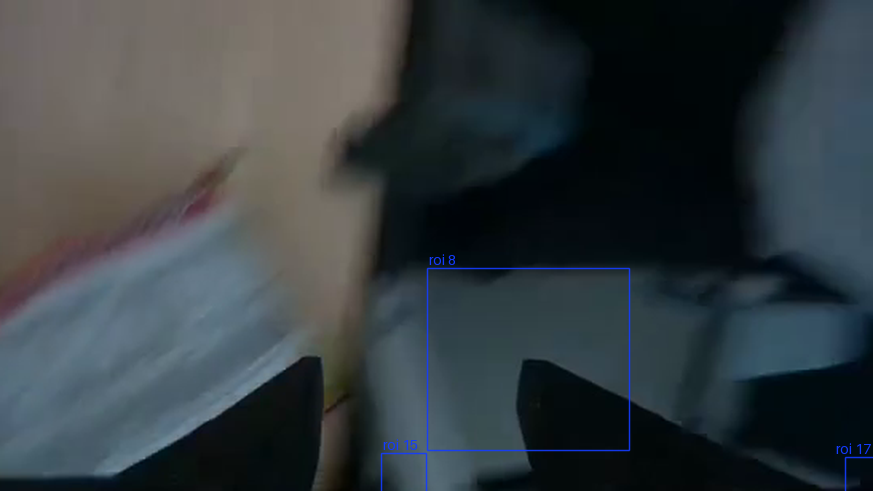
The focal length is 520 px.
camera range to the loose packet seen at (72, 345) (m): 0.195
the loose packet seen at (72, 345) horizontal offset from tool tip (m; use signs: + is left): +0.127
